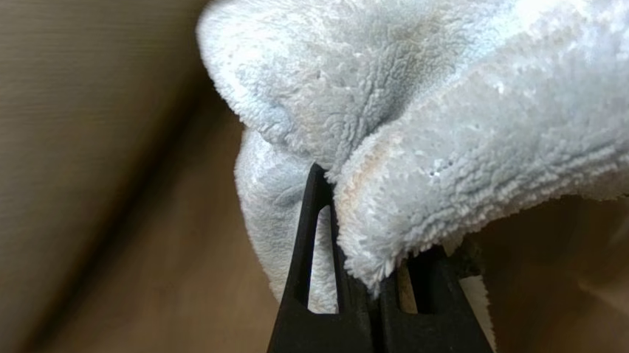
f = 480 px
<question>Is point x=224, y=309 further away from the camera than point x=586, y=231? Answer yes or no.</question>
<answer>Yes.</answer>
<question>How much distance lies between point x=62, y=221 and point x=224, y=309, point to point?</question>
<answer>Just about 99 millimetres.</answer>
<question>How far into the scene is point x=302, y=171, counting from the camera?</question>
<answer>Roughly 121 millimetres from the viewpoint.</answer>
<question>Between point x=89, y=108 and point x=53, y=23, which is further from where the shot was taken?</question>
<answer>Point x=89, y=108 is farther.</answer>
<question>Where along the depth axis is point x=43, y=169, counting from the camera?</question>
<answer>It's about 218 millimetres away.</answer>
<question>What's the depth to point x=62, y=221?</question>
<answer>Roughly 247 millimetres.</answer>
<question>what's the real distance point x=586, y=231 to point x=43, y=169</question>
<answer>About 230 millimetres, straight-line.</answer>
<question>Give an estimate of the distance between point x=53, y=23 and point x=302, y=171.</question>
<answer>I'd say 121 millimetres.</answer>
